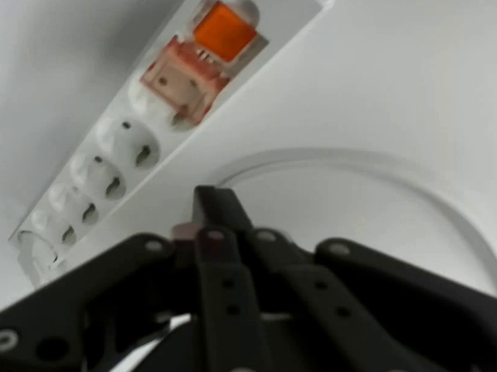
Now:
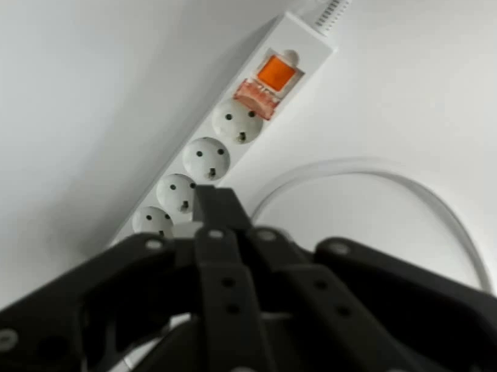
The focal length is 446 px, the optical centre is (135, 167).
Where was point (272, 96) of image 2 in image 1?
[219, 69]
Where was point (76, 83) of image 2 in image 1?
out of view
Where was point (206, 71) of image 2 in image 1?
[135, 0]
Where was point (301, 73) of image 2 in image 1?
[264, 40]
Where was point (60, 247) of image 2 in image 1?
out of view
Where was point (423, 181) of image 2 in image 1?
[446, 194]
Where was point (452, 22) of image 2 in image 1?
out of view
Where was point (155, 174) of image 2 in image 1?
[82, 130]
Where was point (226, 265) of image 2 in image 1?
on the gripper
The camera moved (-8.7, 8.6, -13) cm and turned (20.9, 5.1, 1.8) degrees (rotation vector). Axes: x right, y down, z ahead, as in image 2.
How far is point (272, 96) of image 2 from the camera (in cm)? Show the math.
Same point in image 1: (219, 69)
Lens distortion: small
Without the rotation = (219, 69) rotated by (-20.9, -5.1, -1.8) degrees = (177, 232)
Shift in y = 232 − 96 = 136 px
Pixels from centre = 232 − 167 = 65 px
Depth = (focal length × move down − pixels from centre × move ahead) ÷ shift = (446 × 8.6 − 65 × (-13)) ÷ 136 = (3835.6 − (-845)) ÷ 136 = 4680.6 ÷ 136 = 34.4 cm
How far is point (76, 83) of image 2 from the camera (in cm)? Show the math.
Same point in image 1: out of view, so can't triangulate
Estimated depth ≈ 43.4 cm
